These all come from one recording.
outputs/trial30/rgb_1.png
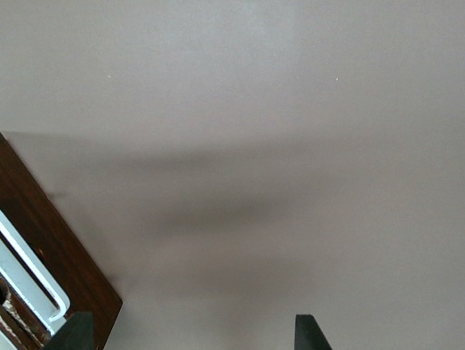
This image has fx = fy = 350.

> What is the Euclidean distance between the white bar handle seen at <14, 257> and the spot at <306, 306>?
In the real scene, the white bar handle seen at <14, 257> and the spot at <306, 306> are separated by 480 millimeters, point to point.
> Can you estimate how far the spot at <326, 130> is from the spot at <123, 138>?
Straight-line distance, the spot at <123, 138> to the spot at <326, 130>: 310 millimeters.
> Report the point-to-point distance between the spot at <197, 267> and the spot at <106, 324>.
The segment joining the spot at <197, 267> and the spot at <106, 324> has a length of 172 millimeters.
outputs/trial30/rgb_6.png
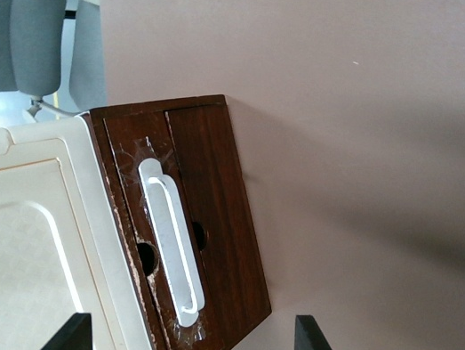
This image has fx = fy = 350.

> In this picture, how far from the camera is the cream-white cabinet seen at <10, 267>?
The cream-white cabinet seen at <10, 267> has a depth from the camera of 298 millimeters.
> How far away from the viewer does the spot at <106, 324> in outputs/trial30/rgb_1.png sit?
The spot at <106, 324> in outputs/trial30/rgb_1.png is at a depth of 526 millimeters.
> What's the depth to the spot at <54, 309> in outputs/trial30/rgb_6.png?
The camera's distance to the spot at <54, 309> in outputs/trial30/rgb_6.png comes out to 322 millimeters.
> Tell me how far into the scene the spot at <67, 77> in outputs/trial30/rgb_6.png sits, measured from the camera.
The spot at <67, 77> in outputs/trial30/rgb_6.png lies at roughly 1659 millimeters from the camera.
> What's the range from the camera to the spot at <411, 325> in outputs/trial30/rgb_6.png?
The depth of the spot at <411, 325> in outputs/trial30/rgb_6.png is 406 millimeters.
